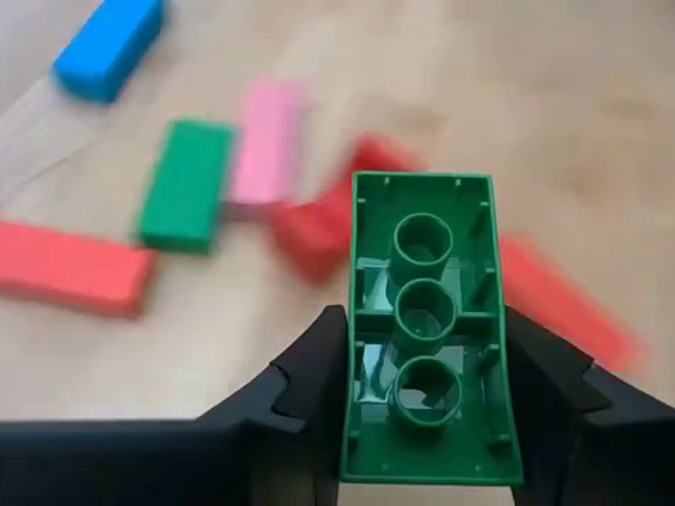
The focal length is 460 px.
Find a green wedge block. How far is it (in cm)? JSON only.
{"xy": [429, 426], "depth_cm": 7.8}
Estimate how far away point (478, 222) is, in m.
0.103
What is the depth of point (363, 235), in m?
0.105
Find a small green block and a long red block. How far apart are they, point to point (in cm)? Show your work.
Small green block: pixel (180, 224), depth ≈ 17.5 cm
Long red block: pixel (35, 262), depth ≈ 15.7 cm
Difference in the image plane ≈ 4.6 cm
Depth difference = 17.5 − 15.7 = 1.8 cm
Distance = √(difference in the image plane² + depth difference²) = √(4.6² + 1.8²) = 4.9 cm
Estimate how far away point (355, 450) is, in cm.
8.1
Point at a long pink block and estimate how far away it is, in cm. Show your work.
Position in the image: (265, 170)
Opposite edges: (240, 143), (297, 153)
Size in pixels = √((297 − 240)² + (153 − 143)²) = 58 px
Actual size ≈ 2.5 cm
Depth = focal length × actual size ÷ size in pixels = 460 × 2.5 ÷ 58 = 19.8 cm
